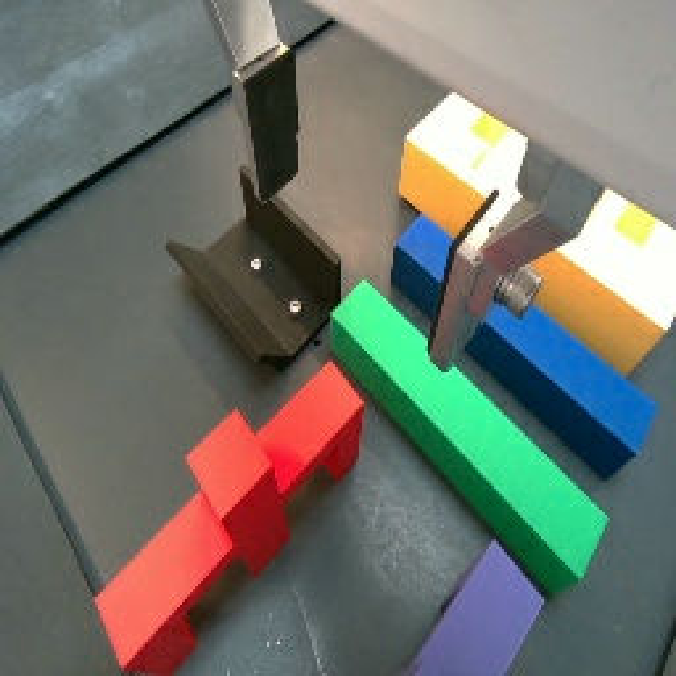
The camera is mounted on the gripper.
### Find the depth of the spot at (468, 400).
27.8 centimeters

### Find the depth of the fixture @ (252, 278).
36.2 centimeters

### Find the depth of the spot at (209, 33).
47.3 centimeters

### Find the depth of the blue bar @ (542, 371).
28.7 centimeters

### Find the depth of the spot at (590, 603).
25.9 centimeters

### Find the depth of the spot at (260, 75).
13.8 centimeters

